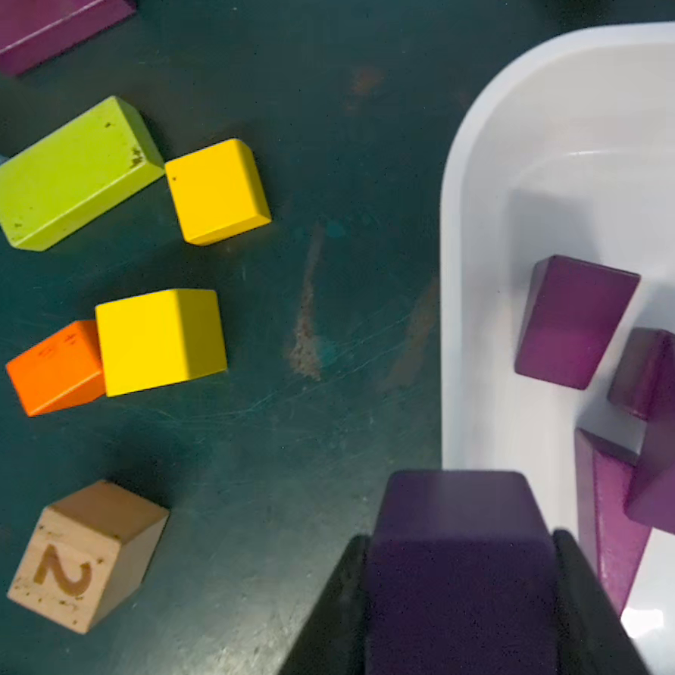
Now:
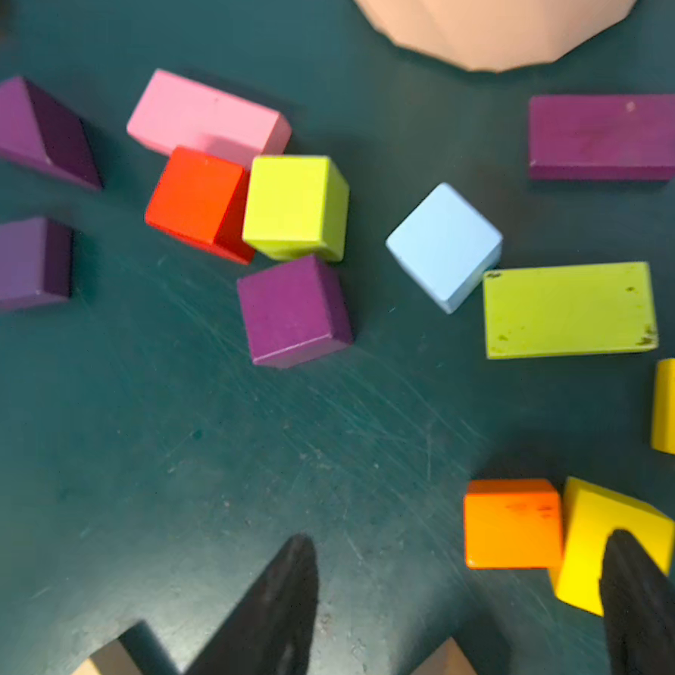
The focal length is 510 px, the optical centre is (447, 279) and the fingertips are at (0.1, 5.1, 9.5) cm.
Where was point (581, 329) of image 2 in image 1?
[80, 182]
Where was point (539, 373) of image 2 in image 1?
[91, 239]
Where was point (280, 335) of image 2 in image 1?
out of view
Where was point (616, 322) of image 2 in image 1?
[106, 159]
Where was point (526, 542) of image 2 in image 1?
[68, 371]
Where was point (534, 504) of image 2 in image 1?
[61, 340]
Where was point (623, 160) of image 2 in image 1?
[61, 15]
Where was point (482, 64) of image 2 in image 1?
out of view
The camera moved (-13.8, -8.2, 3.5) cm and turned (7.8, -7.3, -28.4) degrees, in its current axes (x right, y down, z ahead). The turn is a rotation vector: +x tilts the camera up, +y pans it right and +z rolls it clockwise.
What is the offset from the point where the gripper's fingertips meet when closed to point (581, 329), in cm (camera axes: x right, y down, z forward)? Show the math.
In image 1: (80, 182)
Lens distortion: small
With the camera's turn undone = (80, 182) rotated by (-7.8, 7.3, 28.4) degrees = (242, 124)
Parallax in x = 242 - 581 = -339 px
Pixels from centre = 242 - 447 = -205 px
Depth = (focal length * move right - pixels from centre * move ahead) / parallax = (510 * (-13.8) - (-205) * 3.5) / (-339) = (-7038 - (-717.5)) / (-339) = -6320.5 / (-339) = 18.6 cm
Right of the camera = (x - centre x) * depth / focal length = (581 - 447) * 18.6 / 510 = 4.9 cm
Down from the camera = (y - centre y) * depth / focal length = (329 - 279) * 18.6 / 510 = 1.8 cm
From the fingertips = (right, down, depth) - fingertips = (4.9, 1.8, 18.6) - (0.1, 5.1, 9.5) = (4.8, -3.3, 9.1) cm
Between the fingers? no
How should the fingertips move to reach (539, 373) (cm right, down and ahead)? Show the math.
In image 1: (91, 239)
Lens distortion: small
With the camera's turn undone = (91, 239) rotated by (-7.8, 7.3, 28.4) degrees = (223, 171)
Parallax in x = 223 - 539 = -316 px
Pixels from centre = 223 - 447 = -224 px
Depth = (focal length * move right - pixels from centre * move ahead) / parallax = (510 * (-13.8) - (-224) * 3.5) / (-316) = (-7038 - (-784)) / (-316) = -6254 / (-316) = 19.8 cm
Right of the camera: about 3.6 cm
Down from the camera: about 3.4 cm
From the fingertips = (right, down, depth) - fingertips = (3.6, 3.4, 19.8) - (0.1, 5.1, 9.5) = (3.5, -1.7, 10.3) cm
Between the fingers? no
